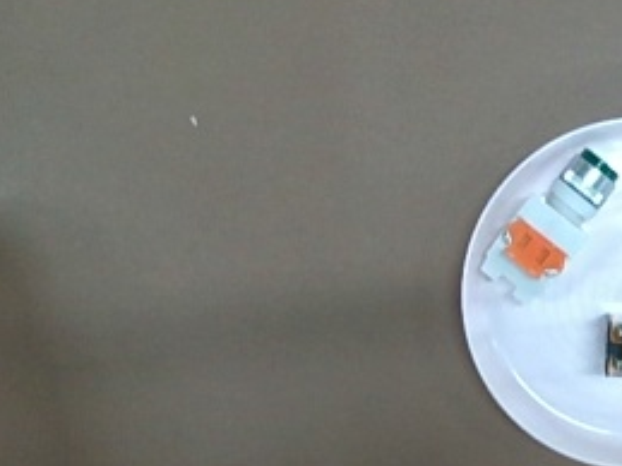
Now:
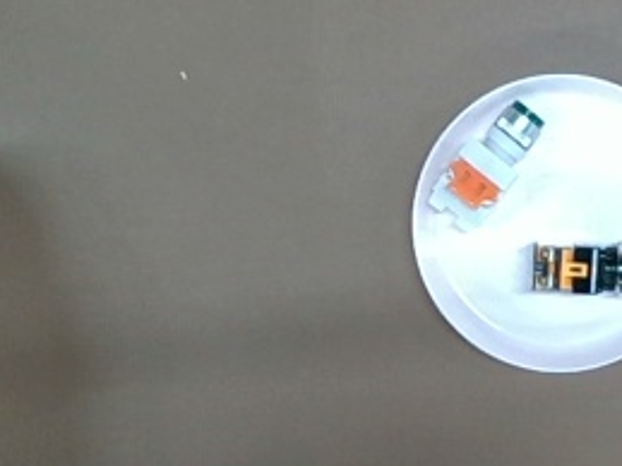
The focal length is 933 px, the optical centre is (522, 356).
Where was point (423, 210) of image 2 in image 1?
[475, 278]
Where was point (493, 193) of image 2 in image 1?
[558, 260]
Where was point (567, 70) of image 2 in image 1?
out of view
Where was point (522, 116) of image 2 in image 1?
[593, 168]
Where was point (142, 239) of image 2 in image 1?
[147, 309]
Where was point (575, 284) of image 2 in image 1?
out of view
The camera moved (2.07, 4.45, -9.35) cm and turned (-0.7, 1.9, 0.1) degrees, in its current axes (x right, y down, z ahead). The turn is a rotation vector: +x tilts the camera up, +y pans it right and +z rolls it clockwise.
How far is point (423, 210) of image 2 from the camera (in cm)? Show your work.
Same point in image 1: (475, 278)
Lens distortion: small
Without the rotation = (475, 278) rotated by (0.7, -1.9, -0.1) degrees = (444, 266)
Shift in y = 266 - 210 = 56 px
Pixels from centre = 266 - 356 = -90 px
Depth = (focal length * move down - pixels from centre * move ahead) / shift = (933 * 4.45 - (-90) * (-9.35)) / 56 = (4151.85 - 841.5) / 56 = 3310.35 / 56 = 59.1 cm
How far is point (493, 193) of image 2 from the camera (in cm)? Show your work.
Same point in image 1: (558, 260)
Lens distortion: small
Without the rotation = (558, 260) rotated by (0.7, -1.9, -0.1) degrees = (527, 249)
Shift in y = 249 - 193 = 56 px
Pixels from centre = 249 - 356 = -107 px
Depth = (focal length * move down - pixels from centre * move ahead) / shift = (933 * 4.45 - (-107) * (-9.35)) / 56 = (4151.85 - 1000.45) / 56 = 3151.4 / 56 = 56.3 cm
